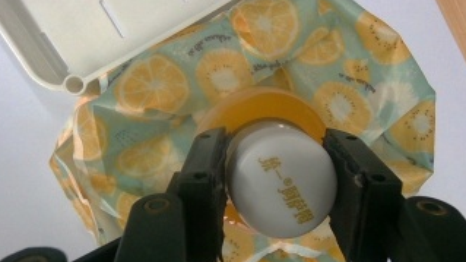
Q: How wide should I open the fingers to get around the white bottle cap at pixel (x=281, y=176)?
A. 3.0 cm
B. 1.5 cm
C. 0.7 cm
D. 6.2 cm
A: A
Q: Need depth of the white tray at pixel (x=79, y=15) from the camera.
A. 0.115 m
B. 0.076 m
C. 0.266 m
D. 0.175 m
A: C
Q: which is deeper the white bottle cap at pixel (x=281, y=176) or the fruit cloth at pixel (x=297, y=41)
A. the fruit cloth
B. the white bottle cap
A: A
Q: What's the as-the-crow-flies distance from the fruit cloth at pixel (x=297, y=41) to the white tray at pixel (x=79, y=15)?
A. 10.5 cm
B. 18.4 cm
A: B
